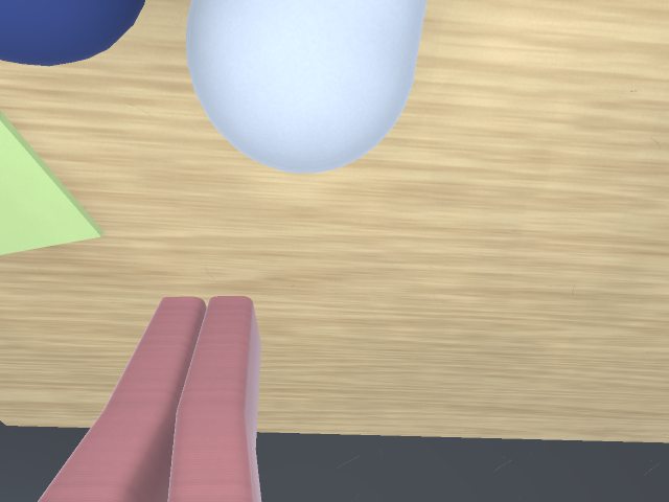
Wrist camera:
Between the point at (415, 192) and the bulb seen at (303, 75), the lens is nearest to the bulb seen at (303, 75).
The segment joining the bulb seen at (303, 75) and the point at (638, 489) has a length of 64 cm.
Out of the point at (305, 155) and the point at (272, 189), closest to the camera is the point at (305, 155).
Of the point at (117, 218) and the point at (573, 454), the shallower in depth is the point at (117, 218).
Between the point at (339, 370) and the point at (638, 489), the lens is nearest to the point at (339, 370).
